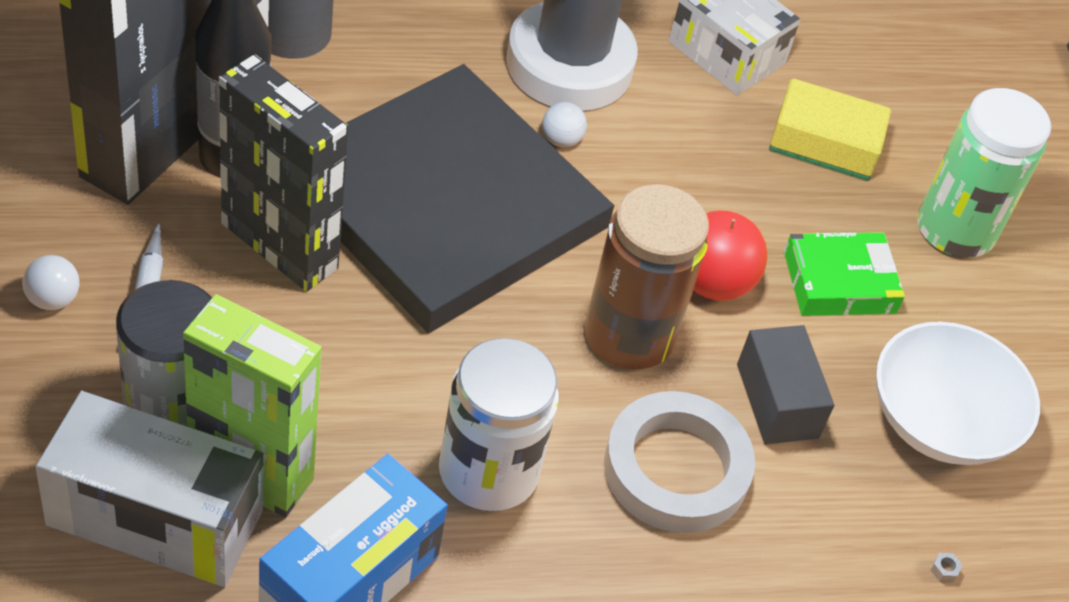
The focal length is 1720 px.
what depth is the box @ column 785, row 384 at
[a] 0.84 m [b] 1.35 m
b
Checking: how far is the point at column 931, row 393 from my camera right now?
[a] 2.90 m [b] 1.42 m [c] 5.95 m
b
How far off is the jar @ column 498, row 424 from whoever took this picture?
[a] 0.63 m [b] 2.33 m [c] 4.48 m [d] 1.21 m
d
